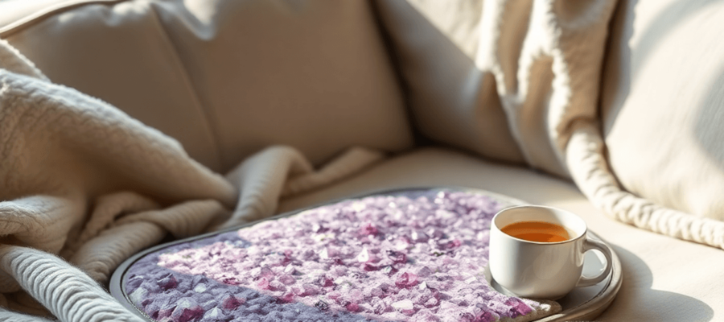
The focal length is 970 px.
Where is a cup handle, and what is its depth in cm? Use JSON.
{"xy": [606, 270], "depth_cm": 85.0}
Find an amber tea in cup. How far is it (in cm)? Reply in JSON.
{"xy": [536, 231], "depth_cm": 86.1}
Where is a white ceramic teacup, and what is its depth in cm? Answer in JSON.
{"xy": [542, 257], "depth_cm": 81.1}
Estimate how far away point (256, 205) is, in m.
1.05
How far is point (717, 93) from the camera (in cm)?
91.0
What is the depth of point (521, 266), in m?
0.82
